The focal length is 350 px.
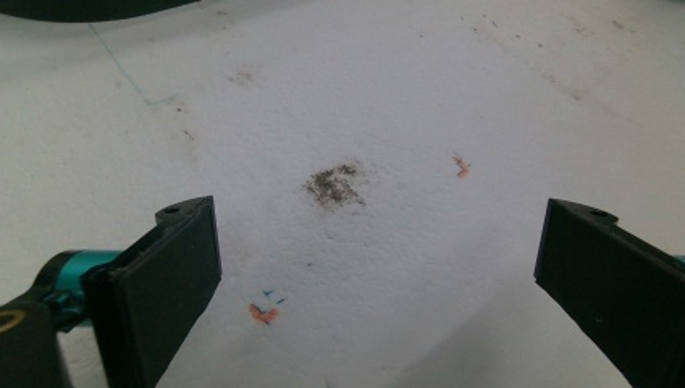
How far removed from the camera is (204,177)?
0.136 metres

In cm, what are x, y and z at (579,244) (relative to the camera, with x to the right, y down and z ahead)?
(5.5, 1.2, 8.2)

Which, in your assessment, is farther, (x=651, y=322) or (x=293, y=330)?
(x=293, y=330)

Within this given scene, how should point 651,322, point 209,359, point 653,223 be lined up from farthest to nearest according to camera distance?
1. point 653,223
2. point 209,359
3. point 651,322

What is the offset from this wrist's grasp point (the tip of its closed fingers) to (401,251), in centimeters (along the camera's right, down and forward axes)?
(1.2, 1.4, 1.5)

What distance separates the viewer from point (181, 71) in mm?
166

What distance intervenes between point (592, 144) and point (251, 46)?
0.584ft

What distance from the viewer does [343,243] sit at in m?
0.128

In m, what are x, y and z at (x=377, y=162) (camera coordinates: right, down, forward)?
(0.015, -0.013, 0.150)

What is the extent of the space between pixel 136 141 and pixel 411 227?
11.6cm

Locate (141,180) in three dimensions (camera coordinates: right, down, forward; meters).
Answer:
(-0.077, -0.005, 0.133)

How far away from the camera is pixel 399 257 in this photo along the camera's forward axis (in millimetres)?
128

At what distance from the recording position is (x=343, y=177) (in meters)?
0.144

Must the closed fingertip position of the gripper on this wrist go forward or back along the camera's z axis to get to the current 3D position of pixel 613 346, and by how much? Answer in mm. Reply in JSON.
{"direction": "back", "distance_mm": 41}

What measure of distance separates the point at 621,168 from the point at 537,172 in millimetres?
45

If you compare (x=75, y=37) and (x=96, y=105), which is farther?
(x=75, y=37)

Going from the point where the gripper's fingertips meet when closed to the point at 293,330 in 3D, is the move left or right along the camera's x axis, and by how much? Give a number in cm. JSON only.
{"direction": "left", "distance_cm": 2.5}

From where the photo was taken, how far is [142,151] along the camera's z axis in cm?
14.0

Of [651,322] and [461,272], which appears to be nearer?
[651,322]

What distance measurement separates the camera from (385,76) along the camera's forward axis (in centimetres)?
18.0

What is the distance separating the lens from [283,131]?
0.153 m

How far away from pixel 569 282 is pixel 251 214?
0.331 ft

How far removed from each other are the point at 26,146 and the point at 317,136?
0.113 meters

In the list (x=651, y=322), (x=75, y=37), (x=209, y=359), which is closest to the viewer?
(x=651, y=322)

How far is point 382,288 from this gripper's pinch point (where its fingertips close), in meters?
0.026

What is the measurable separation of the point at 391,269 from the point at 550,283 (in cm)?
5.0

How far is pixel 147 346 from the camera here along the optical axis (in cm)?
6.1
